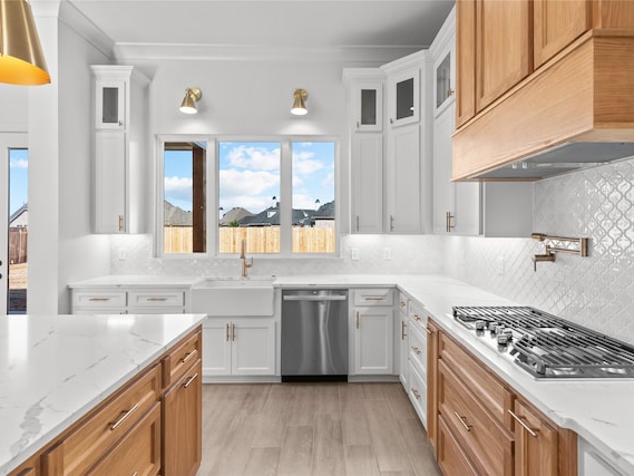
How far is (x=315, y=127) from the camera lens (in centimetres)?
417

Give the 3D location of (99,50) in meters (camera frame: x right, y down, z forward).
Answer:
(-2.04, -1.76, 3.99)

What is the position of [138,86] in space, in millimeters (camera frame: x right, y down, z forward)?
(-1690, -1438, 4027)

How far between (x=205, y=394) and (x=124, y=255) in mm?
1679

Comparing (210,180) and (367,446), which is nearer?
(367,446)

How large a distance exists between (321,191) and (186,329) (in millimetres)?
2563

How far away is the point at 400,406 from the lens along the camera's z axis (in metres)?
3.20

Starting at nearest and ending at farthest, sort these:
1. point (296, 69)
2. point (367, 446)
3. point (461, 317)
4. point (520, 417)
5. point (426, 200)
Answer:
point (520, 417)
point (461, 317)
point (367, 446)
point (426, 200)
point (296, 69)

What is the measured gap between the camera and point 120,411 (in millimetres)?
1347

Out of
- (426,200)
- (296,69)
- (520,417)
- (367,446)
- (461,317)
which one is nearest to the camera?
(520,417)

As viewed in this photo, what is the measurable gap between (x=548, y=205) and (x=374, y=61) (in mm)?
2530

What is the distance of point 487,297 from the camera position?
2784 mm

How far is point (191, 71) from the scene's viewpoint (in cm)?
417

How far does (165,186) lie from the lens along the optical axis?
4.24m

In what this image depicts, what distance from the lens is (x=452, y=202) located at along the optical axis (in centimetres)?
292

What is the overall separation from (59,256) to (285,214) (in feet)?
6.49

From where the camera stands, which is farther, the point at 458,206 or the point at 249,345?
the point at 249,345

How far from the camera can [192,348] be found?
6.83ft

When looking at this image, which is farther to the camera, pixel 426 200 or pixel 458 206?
pixel 426 200

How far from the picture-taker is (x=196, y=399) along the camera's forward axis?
6.96 feet

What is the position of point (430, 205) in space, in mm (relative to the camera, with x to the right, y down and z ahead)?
(962, -273, 3538)

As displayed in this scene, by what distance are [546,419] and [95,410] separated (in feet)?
4.08

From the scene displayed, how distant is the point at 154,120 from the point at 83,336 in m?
2.94
